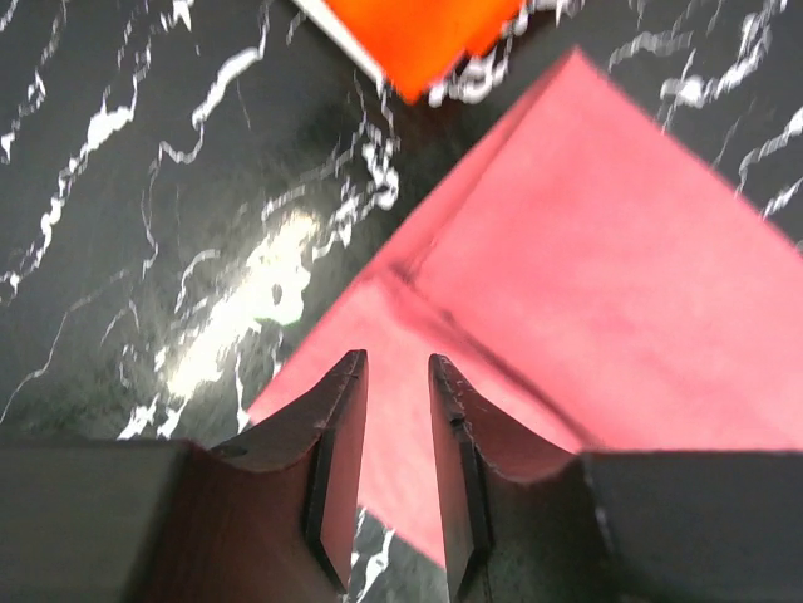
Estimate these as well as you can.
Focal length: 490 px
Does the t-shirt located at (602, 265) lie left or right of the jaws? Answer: To bring the tool in line with the t-shirt located at (602, 265), nudge it right.
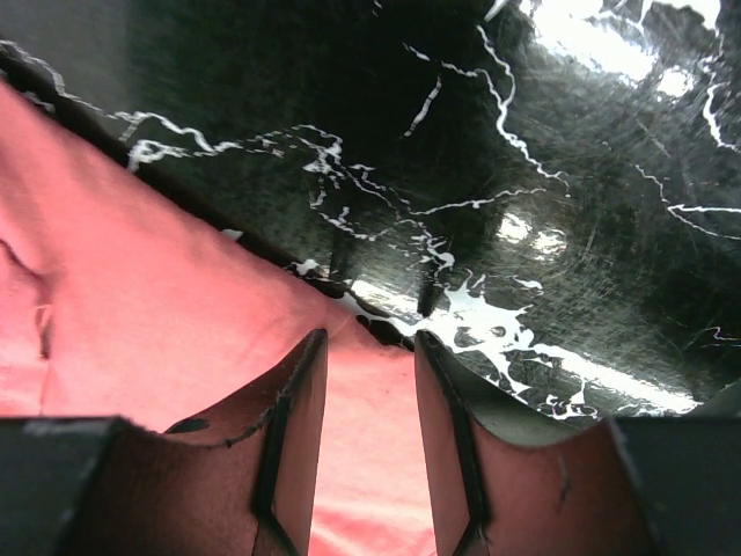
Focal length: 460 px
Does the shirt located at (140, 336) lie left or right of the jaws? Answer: To bring the tool in line with the shirt located at (140, 336), nudge it left.
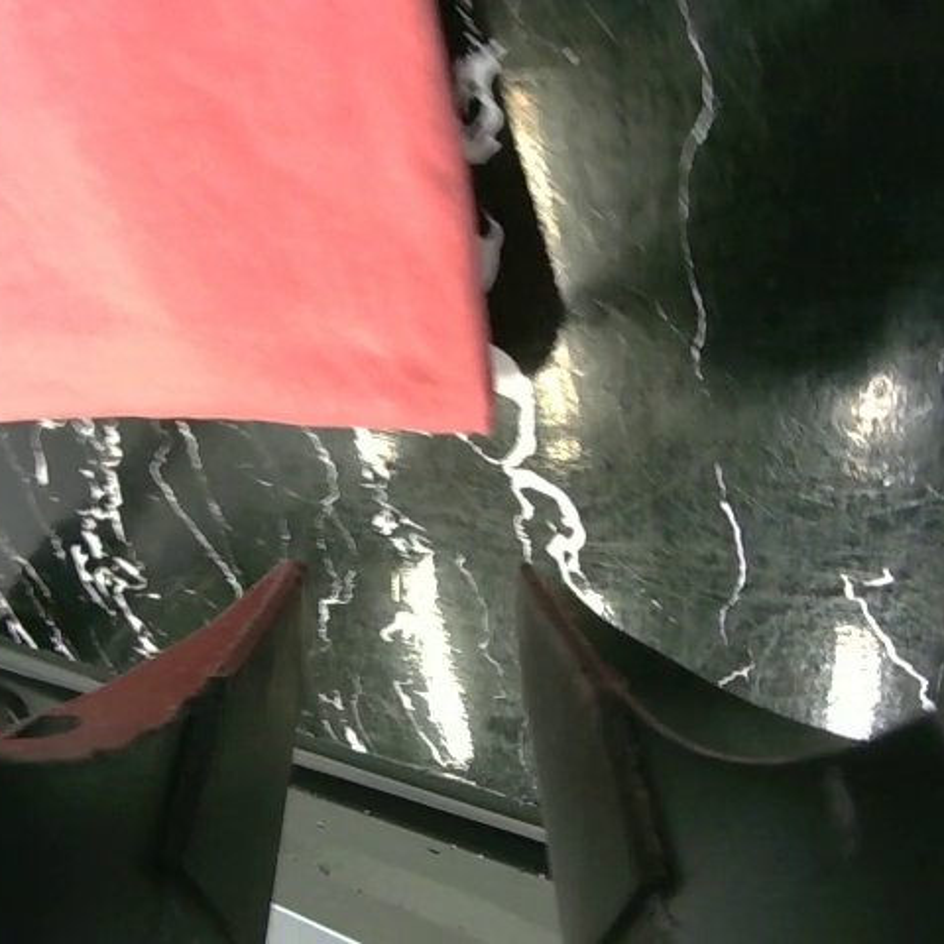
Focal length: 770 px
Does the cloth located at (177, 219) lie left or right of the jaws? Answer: To bring the tool in line with the cloth located at (177, 219), nudge it left.
